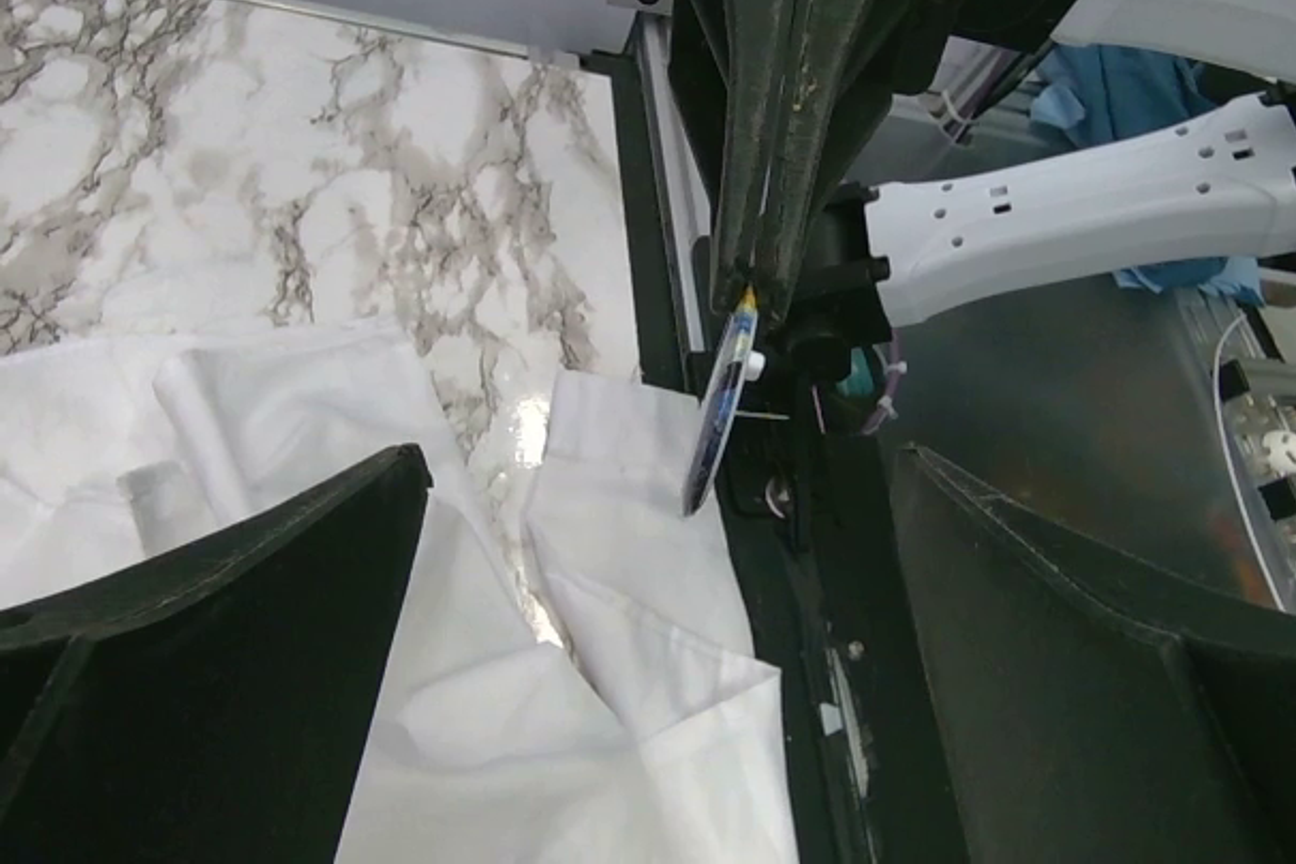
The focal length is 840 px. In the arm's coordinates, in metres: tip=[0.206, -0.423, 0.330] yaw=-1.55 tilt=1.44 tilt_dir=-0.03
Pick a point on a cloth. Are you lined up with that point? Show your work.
Cloth: at (140, 441)
Spot straight below the gripper: (455, 712)
Offset right in the image ≈ -0.164 m
Offset up in the image ≈ 0.112 m
Image right, in the arm's axes = (cos(yaw), sin(yaw)) = (cos(-1.55), sin(-1.55)) = (0.021, -1.000)
Image up, in the arm's axes = (-sin(yaw), cos(yaw)) = (1.000, 0.021)
Move = offset right * image right + offset up * image up = -0.164 * (0.021, -1.000) + 0.112 * (1.000, 0.021) = (0.109, 0.166) m
Goal = tip + move = (0.206, -0.423) + (0.109, 0.166) = (0.315, -0.257) m
Distance to move = sqrt(0.109^2 + 0.166^2) = 0.199 m
Lined up (within 0.02 m)? 0.199 >= 0.02, so no
